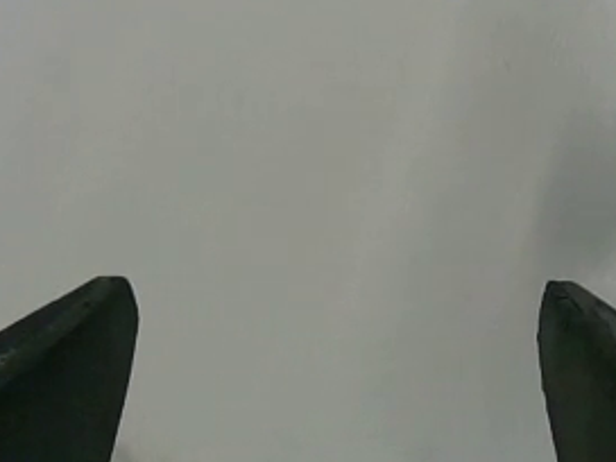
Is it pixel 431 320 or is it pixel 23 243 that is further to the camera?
pixel 23 243

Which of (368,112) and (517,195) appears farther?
(368,112)

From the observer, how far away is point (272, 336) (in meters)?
0.407

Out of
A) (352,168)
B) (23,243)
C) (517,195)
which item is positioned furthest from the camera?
(23,243)

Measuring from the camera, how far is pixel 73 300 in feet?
0.455

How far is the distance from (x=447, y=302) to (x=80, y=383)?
26.5cm

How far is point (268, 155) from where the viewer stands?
1.394 ft

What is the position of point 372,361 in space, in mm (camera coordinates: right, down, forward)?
(29, 57, 387)

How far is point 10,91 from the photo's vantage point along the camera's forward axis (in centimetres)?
49.3

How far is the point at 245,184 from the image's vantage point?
42.6cm

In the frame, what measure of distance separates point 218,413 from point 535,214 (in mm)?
169

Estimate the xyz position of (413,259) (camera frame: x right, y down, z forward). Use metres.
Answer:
(0.047, 0.012, 0.389)

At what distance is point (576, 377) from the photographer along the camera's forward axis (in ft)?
0.407

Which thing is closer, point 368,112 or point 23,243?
point 368,112

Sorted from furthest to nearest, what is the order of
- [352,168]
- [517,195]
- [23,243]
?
[23,243] → [352,168] → [517,195]

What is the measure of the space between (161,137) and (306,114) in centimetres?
7.8

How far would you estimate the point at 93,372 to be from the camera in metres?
0.137

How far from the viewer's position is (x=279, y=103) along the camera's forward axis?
42.7 centimetres

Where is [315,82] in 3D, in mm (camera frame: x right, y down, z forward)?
(4, -71, 422)

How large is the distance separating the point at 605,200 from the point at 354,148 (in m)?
0.116

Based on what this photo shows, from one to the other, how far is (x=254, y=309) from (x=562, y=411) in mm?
286

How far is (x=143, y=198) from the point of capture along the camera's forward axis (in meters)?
0.447

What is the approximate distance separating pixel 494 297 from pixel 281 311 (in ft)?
0.321
